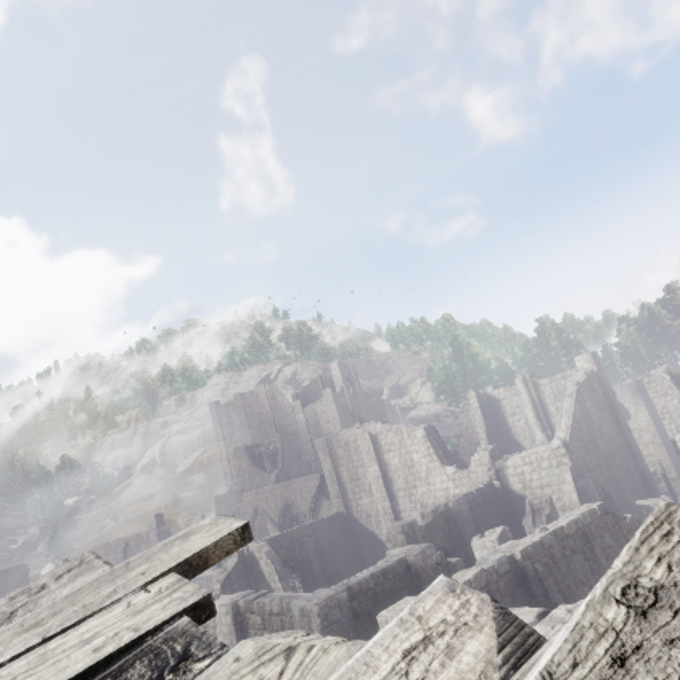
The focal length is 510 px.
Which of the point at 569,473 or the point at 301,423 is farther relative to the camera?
the point at 301,423

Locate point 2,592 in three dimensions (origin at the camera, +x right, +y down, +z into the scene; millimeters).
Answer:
(-40612, 30332, 61168)

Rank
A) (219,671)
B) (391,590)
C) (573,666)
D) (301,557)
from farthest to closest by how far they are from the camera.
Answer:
(301,557), (391,590), (219,671), (573,666)

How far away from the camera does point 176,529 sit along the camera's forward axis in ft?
250

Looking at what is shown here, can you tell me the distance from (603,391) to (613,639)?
1600 inches

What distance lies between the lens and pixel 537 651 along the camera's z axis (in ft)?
6.67

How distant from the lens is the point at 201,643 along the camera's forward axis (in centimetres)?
266

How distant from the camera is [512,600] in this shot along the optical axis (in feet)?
52.3

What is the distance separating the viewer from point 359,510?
42506 mm

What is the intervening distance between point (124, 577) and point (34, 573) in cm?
9384

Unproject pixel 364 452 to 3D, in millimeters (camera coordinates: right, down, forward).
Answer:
(1705, 8845, 41211)

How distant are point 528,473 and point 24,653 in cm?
3306

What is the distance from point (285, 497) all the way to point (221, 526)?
4592 centimetres

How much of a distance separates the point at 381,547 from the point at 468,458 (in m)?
10.8

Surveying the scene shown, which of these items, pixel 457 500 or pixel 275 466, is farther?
pixel 275 466

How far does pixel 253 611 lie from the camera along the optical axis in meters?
18.8

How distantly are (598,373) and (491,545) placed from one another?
20.2 metres

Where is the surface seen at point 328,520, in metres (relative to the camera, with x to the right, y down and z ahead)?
(-1.08, 14.29, 41.87)

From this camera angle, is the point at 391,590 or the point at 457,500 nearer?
the point at 391,590

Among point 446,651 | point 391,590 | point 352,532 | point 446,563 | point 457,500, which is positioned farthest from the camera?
point 352,532

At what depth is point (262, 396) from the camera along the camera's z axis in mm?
74096

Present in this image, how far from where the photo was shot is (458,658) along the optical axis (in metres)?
2.15

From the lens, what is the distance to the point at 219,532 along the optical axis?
3914 mm
